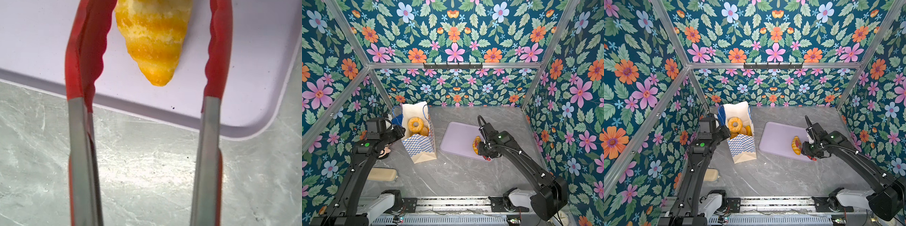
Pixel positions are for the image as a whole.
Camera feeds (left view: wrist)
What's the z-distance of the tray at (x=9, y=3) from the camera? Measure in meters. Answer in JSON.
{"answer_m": 0.238}
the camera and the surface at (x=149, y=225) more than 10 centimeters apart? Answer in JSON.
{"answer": true}
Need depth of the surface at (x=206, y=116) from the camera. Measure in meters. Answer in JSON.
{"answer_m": 0.090}
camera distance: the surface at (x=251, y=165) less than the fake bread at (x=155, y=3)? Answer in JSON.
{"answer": false}
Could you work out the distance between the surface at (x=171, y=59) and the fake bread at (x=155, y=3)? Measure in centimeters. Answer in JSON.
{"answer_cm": 4.1}
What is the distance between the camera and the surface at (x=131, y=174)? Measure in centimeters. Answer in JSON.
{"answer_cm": 25.4}
